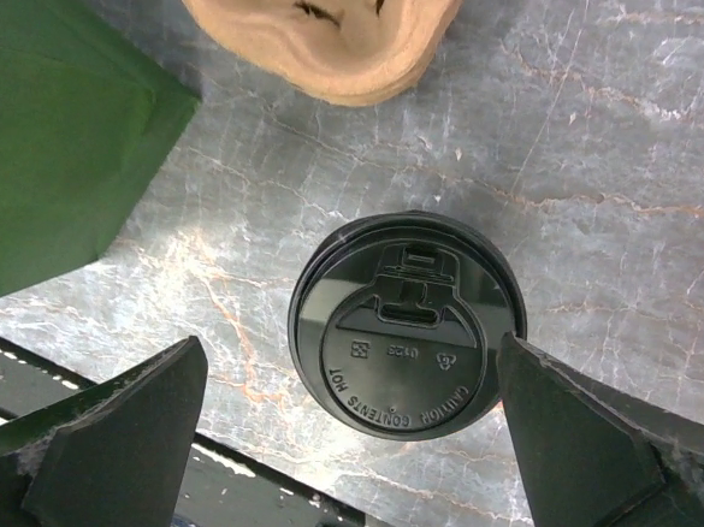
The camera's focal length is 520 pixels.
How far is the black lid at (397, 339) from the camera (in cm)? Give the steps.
True size ≈ 8.5 cm
Edge pixels: (359, 430), (450, 219)
Size in the image = √((450 - 359)² + (430 - 219)²) = 230 px
Distance = focal length · true size / size in the image = 520 · 8.5 / 230 = 19.2 cm
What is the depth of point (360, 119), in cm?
26.8
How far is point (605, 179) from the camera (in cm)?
26.4
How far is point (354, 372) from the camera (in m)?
0.19
